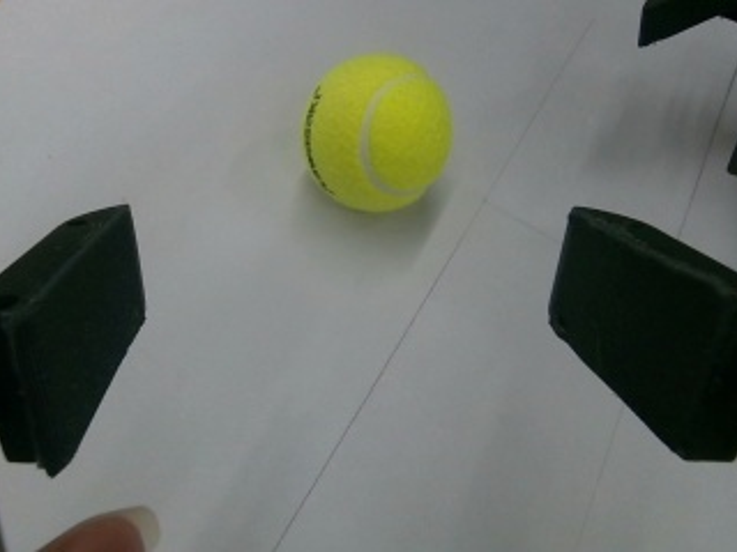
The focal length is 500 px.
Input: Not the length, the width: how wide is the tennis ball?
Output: ~0.061 metres.
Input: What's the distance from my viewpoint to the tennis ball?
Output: ~0.191 metres.
